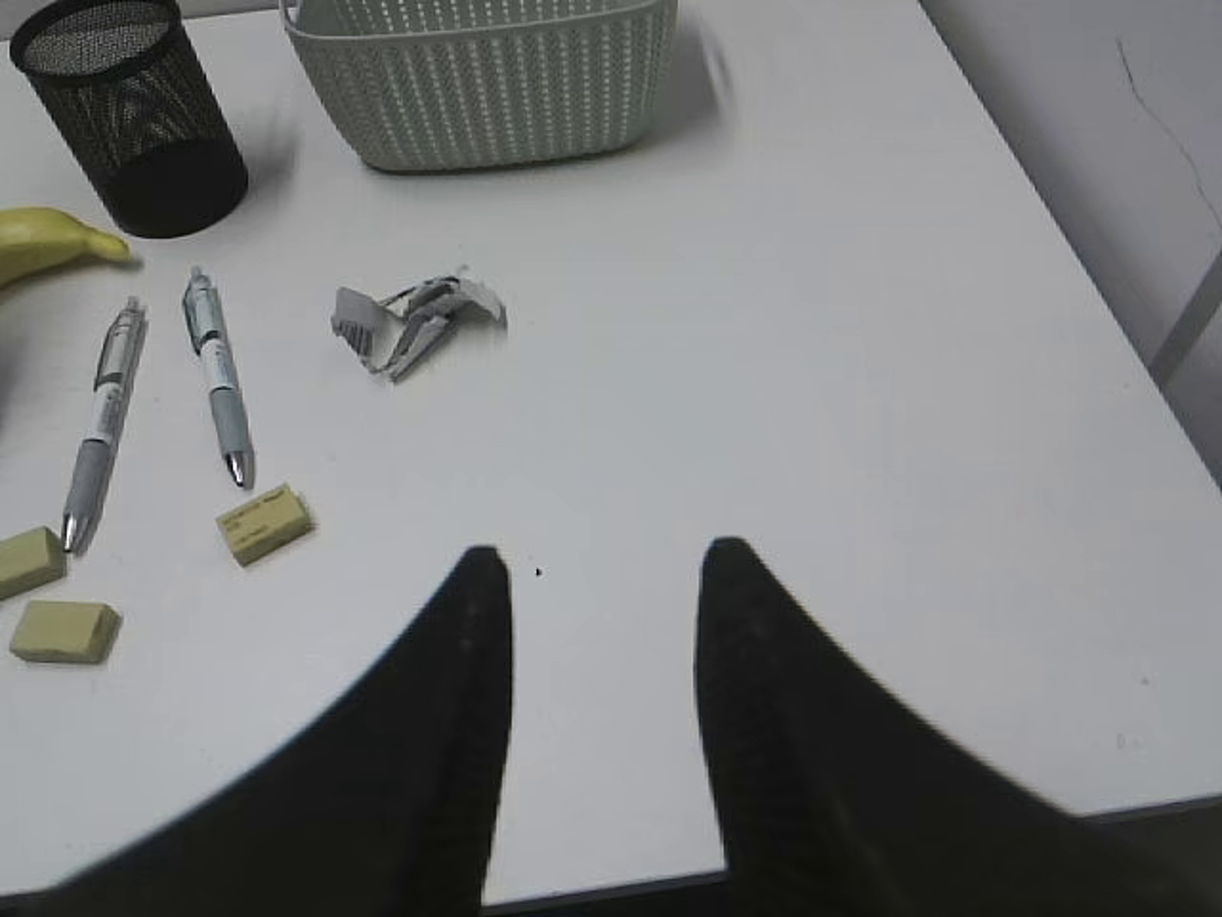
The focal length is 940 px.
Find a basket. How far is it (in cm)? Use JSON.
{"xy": [430, 85], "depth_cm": 46.8}
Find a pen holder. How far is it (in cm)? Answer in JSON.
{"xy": [111, 67], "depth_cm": 43.6}
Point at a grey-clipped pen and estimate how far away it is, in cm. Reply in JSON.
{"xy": [201, 300], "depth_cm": 46.8}
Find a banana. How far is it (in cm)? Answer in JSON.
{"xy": [41, 237], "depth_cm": 47.2}
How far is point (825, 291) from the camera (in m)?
0.455
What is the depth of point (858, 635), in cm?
35.2
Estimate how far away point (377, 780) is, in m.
0.070
